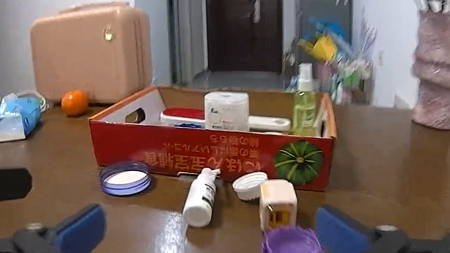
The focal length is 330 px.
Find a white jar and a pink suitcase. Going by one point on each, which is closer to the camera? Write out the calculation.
White jar: pixel (226, 110), depth ≈ 47.3 cm
Pink suitcase: pixel (89, 51), depth ≈ 71.2 cm
Compare the depths: 47.3 < 71.2
Closer to the camera: white jar
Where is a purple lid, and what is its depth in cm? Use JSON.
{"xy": [291, 251], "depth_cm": 25.5}
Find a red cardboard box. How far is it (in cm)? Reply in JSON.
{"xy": [211, 154], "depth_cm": 39.6}
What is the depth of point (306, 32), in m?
2.933
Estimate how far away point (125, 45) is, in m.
0.699
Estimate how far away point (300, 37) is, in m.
2.997
